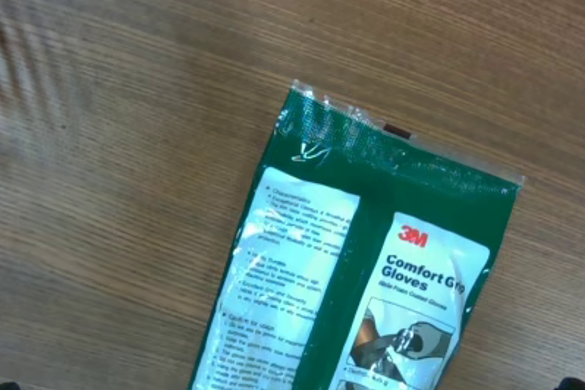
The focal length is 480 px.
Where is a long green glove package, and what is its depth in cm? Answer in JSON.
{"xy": [370, 232], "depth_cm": 24.7}
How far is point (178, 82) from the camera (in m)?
0.249
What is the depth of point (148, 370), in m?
0.250
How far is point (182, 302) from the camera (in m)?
0.252
